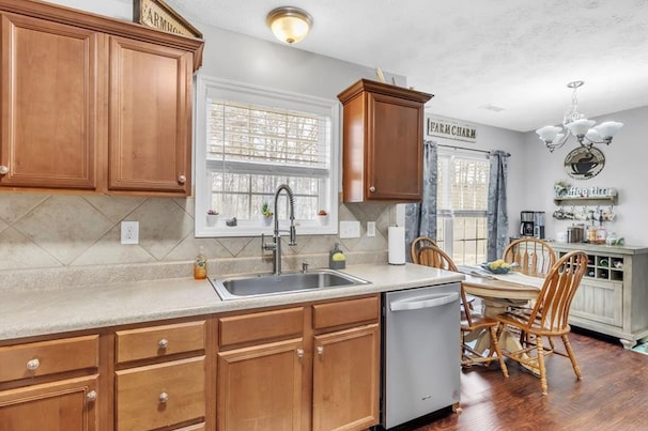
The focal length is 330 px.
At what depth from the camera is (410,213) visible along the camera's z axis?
3601mm

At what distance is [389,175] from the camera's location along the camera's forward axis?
232 cm

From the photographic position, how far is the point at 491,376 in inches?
103

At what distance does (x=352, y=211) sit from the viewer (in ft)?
8.36

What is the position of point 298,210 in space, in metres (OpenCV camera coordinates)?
(-0.19, -0.04, 2.45)

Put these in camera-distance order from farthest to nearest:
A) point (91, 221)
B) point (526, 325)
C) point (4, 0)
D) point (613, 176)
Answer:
point (613, 176) > point (526, 325) > point (91, 221) > point (4, 0)

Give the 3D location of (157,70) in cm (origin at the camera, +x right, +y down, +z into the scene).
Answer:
(-83, -72, 163)

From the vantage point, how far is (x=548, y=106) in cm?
355

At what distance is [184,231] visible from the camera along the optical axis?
1986mm

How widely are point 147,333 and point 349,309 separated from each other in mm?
947

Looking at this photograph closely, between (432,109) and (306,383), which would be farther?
(432,109)

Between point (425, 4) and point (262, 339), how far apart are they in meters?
2.00

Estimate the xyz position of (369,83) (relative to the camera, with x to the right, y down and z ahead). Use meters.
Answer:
(0.30, -0.88, 2.21)

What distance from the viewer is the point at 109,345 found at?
1263 millimetres

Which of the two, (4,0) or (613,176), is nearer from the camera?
(4,0)

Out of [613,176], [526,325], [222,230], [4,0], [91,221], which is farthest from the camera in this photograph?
[613,176]

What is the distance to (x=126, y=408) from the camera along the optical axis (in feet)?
4.22

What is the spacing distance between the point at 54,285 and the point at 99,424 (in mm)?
797

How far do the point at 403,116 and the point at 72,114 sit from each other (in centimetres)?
194

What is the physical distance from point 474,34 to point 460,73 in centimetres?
62

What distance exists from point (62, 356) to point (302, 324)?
95 cm

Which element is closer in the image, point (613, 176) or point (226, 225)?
point (226, 225)

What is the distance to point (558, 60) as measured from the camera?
2513 millimetres
